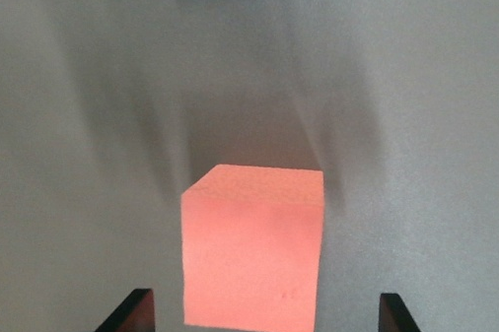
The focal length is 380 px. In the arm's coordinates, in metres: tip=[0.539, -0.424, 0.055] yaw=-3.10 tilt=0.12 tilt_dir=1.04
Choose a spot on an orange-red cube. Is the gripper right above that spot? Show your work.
Orange-red cube: pixel (253, 251)
Where the gripper would land: (268, 308)
Offset right in the picture: about -0.005 m
Offset up in the picture: about 0.026 m
Picture right, in the arm's axes = (cos(yaw), sin(yaw)) = (cos(-3.10), sin(-3.10)) = (-0.999, -0.042)
Picture up, in the arm's axes = (-sin(yaw), cos(yaw)) = (0.042, -0.999)
Move = offset right * picture right + offset up * picture up = -0.005 * (-0.999, -0.042) + 0.026 * (0.042, -0.999) = (0.006, -0.026) m
Target = tip + move = (0.539, -0.424) + (0.006, -0.026) = (0.545, -0.450) m
Length of the move = sqrt(0.006^2 + (-0.026)^2) = 0.027 m
Lined up (within 0.02 m)? 0.027 >= 0.02, so no
